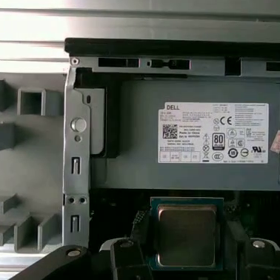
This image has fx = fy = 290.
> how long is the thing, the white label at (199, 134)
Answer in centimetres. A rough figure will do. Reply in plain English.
A ruler laid along the white label at (199, 134) would read about 8 cm.
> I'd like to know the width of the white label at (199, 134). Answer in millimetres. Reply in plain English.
The breadth of the white label at (199, 134) is about 43 mm.
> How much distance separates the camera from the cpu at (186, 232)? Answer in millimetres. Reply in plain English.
Looking through the camera, the cpu at (186, 232) is about 147 mm away.
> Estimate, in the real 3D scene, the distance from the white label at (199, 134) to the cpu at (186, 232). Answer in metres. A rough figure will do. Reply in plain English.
A straight line from the white label at (199, 134) to the cpu at (186, 232) would be 0.07 m long.
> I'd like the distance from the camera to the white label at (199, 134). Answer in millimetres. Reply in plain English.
From where the picture was taken, the white label at (199, 134) is about 206 mm away.
